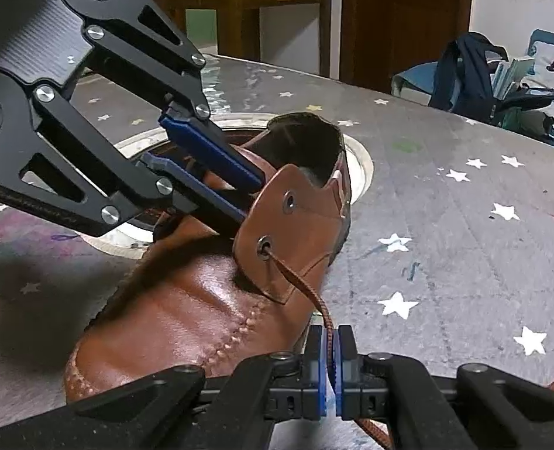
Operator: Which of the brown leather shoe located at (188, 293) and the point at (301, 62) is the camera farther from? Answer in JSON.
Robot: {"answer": "point at (301, 62)"}
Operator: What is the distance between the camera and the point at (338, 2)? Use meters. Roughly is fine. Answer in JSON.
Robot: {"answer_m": 2.5}
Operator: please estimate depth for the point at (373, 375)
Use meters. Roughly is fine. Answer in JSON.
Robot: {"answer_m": 0.1}
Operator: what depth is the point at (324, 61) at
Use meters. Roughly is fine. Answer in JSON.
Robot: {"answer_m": 2.7}
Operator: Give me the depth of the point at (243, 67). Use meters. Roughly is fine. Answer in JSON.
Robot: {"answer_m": 0.8}
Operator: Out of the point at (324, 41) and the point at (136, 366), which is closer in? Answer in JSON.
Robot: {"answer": "point at (136, 366)"}
